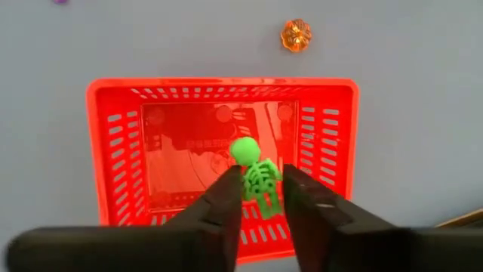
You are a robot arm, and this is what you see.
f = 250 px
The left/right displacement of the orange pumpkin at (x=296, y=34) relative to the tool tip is 32 millimetres right.
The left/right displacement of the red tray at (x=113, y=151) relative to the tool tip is 83 millimetres left.
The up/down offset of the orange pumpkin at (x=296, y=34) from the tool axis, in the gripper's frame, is 63 millimetres up.
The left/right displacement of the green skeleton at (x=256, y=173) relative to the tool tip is 4 millimetres left.
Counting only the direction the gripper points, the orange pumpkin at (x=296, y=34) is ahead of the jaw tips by 107 millimetres.
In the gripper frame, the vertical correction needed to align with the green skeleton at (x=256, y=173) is 4 millimetres up.
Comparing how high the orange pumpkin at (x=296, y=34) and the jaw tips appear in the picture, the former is higher.
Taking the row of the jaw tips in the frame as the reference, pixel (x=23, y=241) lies below it.
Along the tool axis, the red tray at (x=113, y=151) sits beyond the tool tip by 30 millimetres.
